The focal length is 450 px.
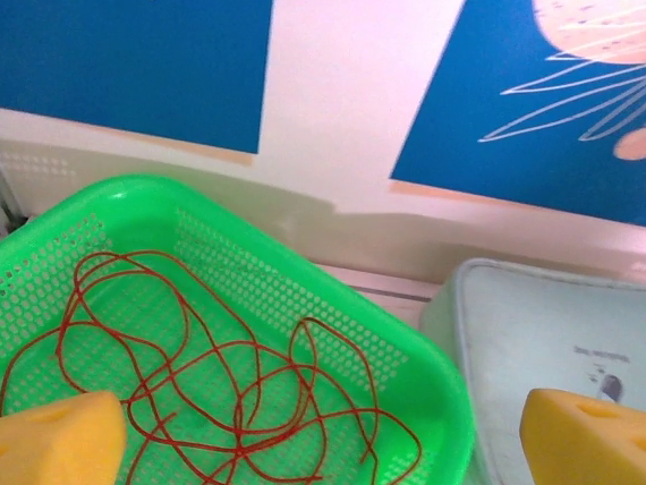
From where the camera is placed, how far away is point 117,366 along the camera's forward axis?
385mm

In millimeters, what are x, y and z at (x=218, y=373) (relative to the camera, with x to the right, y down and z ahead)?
(-95, 118, 399)

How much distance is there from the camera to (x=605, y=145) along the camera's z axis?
1.223ft

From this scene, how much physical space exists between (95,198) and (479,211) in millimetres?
356

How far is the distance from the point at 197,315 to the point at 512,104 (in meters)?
0.330

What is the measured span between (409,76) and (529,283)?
224 mm

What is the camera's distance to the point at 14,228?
48.4 centimetres

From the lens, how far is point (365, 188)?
0.429m

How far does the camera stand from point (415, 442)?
34.9 cm

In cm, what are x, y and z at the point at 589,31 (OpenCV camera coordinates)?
(17.9, -14.2, 30.2)

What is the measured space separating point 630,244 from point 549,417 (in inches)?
18.63

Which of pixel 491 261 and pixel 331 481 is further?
pixel 491 261

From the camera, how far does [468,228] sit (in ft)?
1.518

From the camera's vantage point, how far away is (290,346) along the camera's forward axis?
0.414m

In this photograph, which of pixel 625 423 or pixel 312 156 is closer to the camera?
pixel 625 423

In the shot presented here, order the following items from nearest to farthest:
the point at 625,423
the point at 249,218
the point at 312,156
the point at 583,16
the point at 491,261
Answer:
the point at 625,423 → the point at 583,16 → the point at 312,156 → the point at 491,261 → the point at 249,218

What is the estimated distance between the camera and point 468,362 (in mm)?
359

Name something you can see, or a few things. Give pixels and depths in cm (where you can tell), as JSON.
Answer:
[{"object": "green basket", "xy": [155, 187], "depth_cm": 39.9}, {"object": "red cable", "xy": [235, 419]}]
